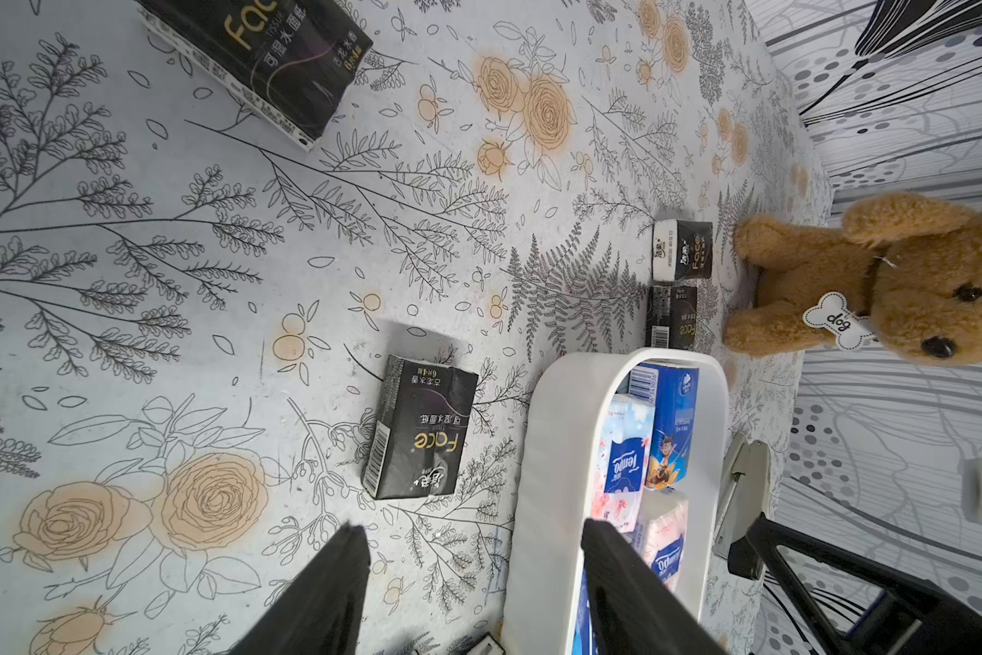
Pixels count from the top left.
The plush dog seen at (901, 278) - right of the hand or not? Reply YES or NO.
YES
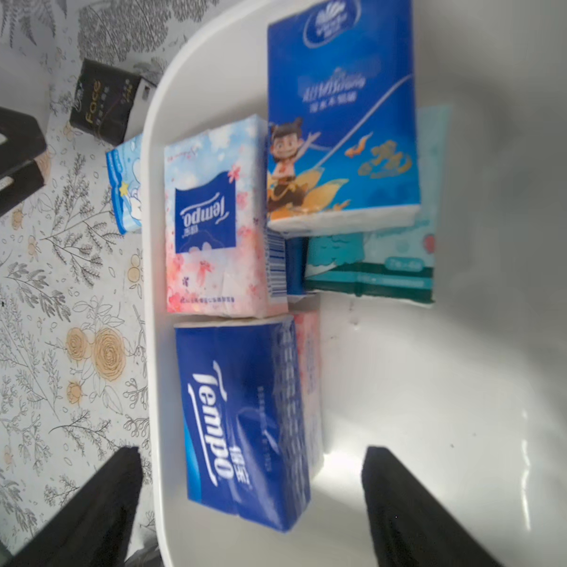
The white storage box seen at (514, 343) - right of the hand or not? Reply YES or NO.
YES
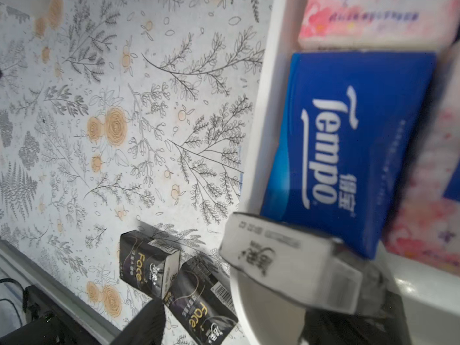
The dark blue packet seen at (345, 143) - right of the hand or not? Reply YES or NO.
YES
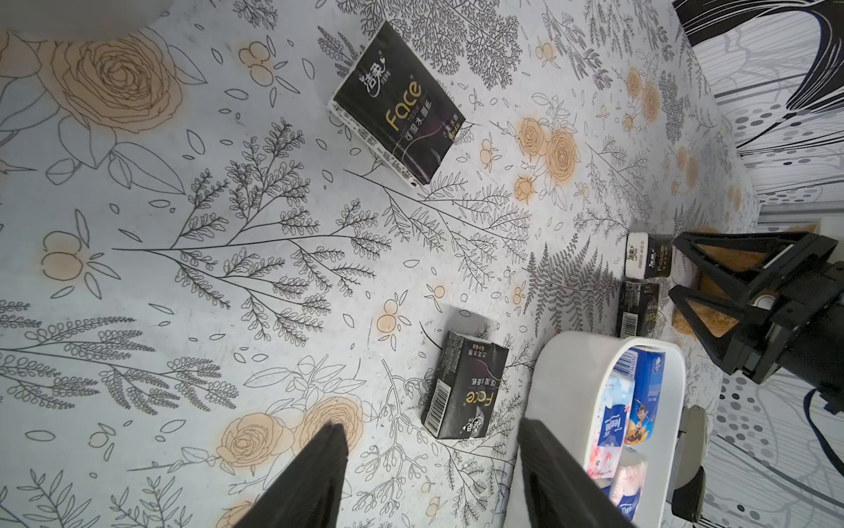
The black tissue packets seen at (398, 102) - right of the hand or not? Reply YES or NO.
NO
